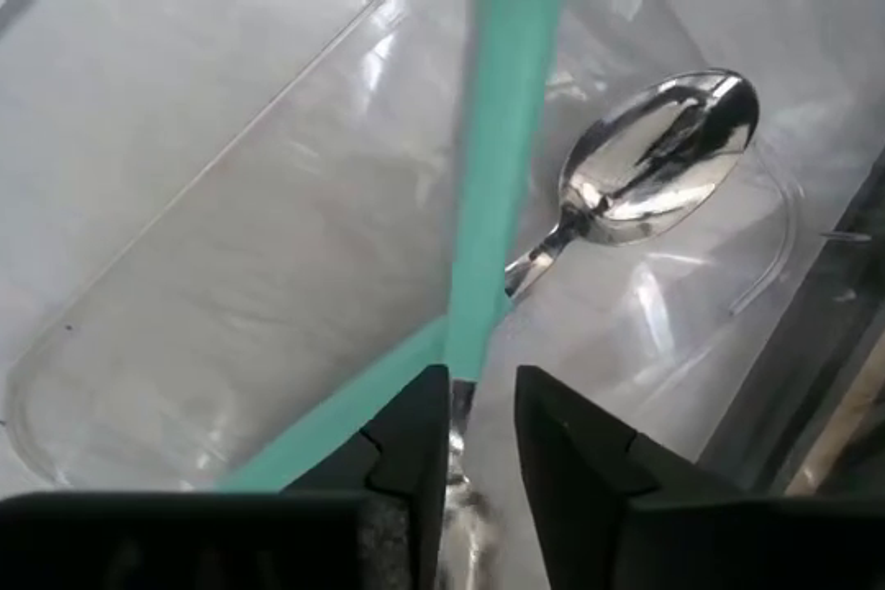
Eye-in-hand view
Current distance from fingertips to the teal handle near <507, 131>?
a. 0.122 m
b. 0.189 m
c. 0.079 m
c
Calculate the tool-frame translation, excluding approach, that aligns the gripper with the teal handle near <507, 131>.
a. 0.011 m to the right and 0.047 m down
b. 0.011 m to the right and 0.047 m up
b
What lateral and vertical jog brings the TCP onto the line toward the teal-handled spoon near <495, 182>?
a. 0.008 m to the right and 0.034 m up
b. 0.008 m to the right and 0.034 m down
a
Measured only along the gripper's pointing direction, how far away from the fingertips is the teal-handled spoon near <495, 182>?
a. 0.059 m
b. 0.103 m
a
